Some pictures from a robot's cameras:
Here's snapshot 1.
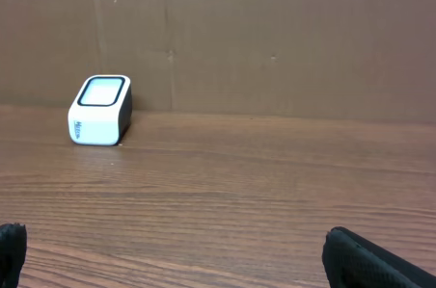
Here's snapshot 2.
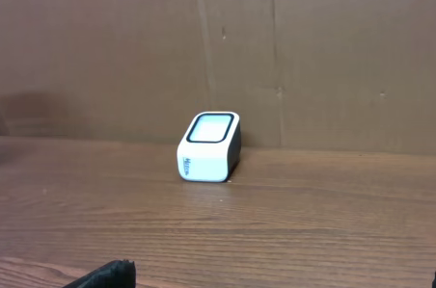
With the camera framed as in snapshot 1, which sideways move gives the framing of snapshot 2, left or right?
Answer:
Left.
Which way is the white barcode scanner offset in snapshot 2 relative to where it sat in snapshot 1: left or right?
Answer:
Right.
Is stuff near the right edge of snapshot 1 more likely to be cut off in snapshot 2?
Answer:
Yes.
